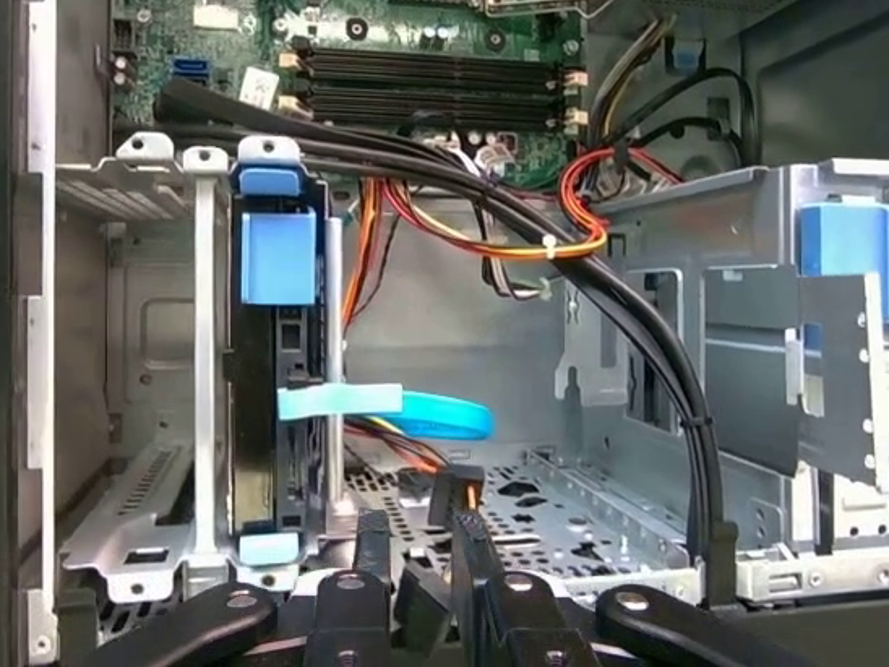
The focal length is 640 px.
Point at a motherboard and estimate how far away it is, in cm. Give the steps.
Pixel: (336, 5)
Opposite edges: (114, 27), (581, 37)
Size in the image = sqrt((581 - 114)^2 + (37 - 27)^2) = 467 px
Actual size ≈ 24.2 cm
Distance from the camera = focal length * actual size / size in the image = 640 * 24.2 / 467 = 33.2 cm
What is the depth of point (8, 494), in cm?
15.8
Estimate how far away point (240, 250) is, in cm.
18.6
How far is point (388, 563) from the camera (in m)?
0.128
